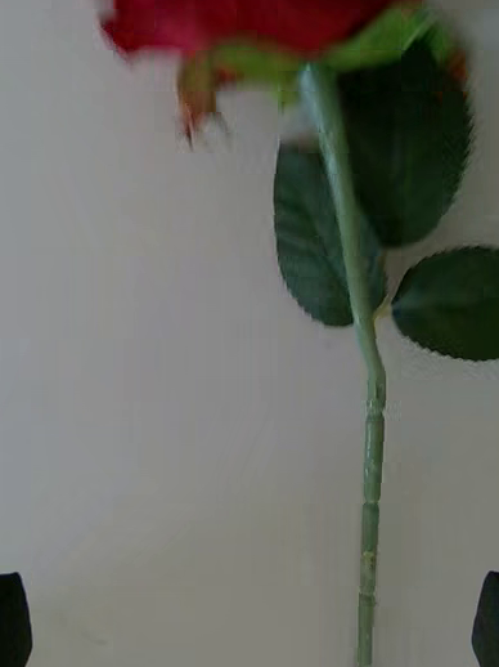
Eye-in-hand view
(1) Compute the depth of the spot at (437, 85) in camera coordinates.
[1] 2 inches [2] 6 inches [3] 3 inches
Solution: 2
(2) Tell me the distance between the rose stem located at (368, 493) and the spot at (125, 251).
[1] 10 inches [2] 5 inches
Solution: 2
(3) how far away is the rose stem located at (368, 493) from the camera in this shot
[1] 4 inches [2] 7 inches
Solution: 2
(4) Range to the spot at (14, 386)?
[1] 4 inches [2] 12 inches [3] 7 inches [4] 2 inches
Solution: 3
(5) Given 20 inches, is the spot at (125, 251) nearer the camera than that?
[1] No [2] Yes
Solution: 2
